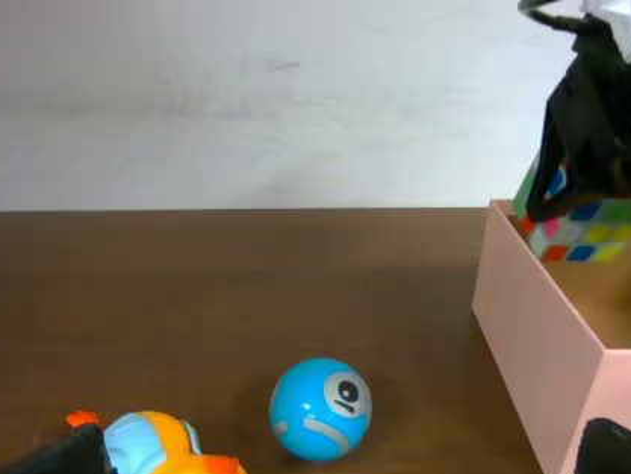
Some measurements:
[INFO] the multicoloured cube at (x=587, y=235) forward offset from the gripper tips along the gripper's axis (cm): 23
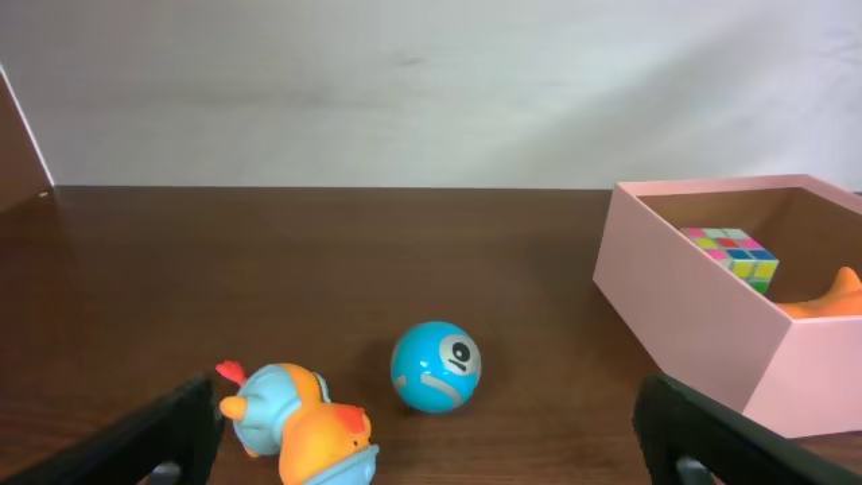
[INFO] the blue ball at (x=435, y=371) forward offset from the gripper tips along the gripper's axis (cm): 13
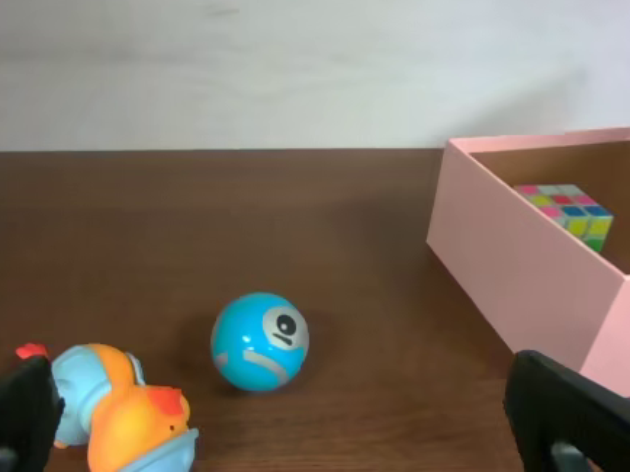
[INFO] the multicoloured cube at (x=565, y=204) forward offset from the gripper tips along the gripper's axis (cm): 28
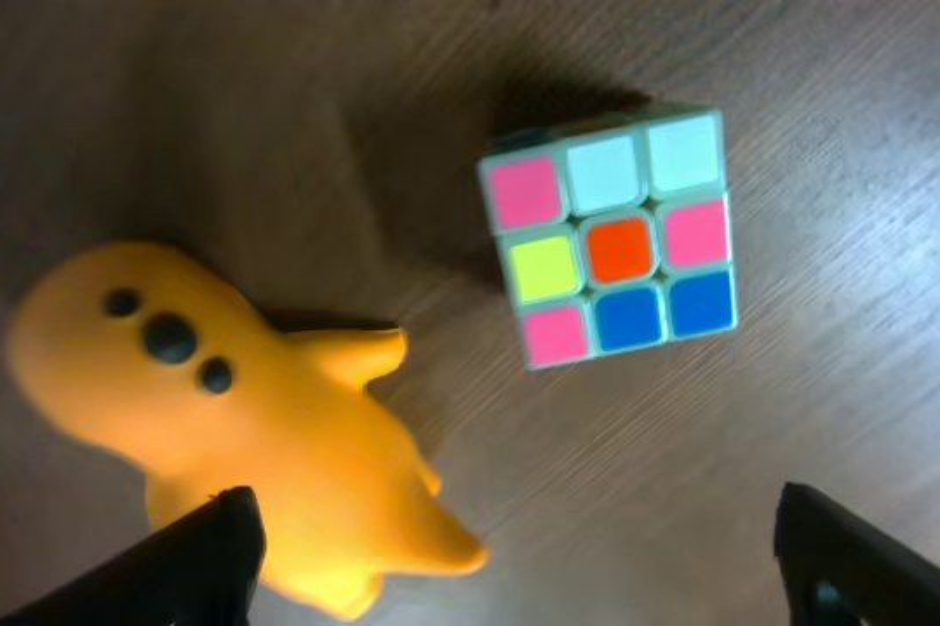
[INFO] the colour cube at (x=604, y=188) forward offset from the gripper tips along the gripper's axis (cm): 6
